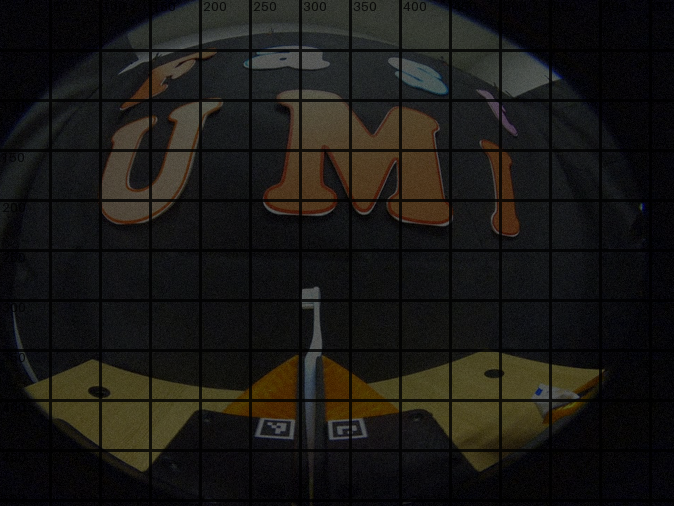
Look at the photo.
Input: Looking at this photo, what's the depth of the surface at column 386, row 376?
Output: 434 millimeters
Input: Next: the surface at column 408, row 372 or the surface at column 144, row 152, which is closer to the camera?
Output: The surface at column 144, row 152
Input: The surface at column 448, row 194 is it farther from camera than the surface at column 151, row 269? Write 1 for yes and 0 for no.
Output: 1
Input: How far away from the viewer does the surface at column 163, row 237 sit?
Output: 308 millimeters
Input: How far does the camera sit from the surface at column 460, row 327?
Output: 470 millimeters
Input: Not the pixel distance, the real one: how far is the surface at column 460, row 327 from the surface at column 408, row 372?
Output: 178 millimeters
